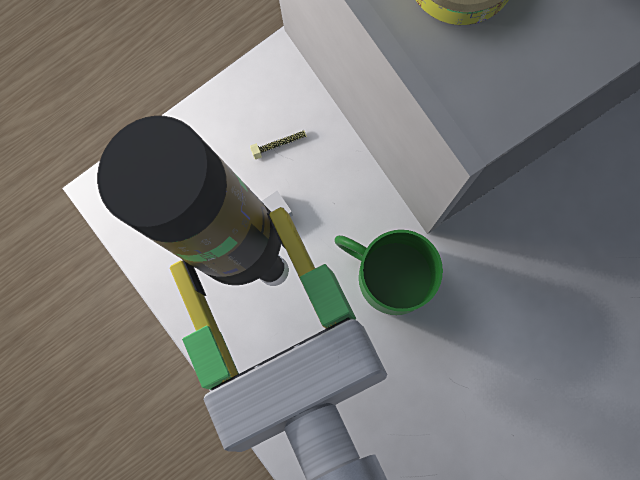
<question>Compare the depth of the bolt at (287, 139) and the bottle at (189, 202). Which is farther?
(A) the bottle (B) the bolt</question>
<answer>B</answer>
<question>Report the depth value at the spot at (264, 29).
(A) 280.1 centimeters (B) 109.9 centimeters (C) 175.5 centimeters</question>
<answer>C</answer>
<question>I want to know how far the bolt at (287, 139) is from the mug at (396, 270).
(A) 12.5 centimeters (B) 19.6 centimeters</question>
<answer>B</answer>
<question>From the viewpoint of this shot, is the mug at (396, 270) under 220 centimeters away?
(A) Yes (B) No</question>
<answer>A</answer>
